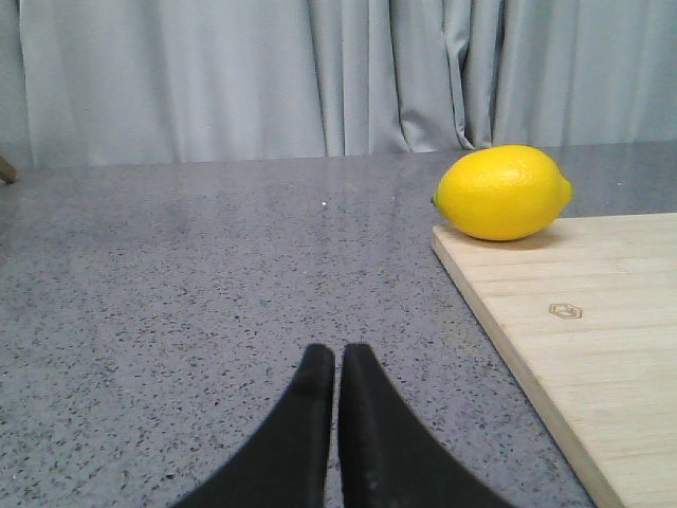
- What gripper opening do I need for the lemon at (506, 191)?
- approximately 7.5 centimetres
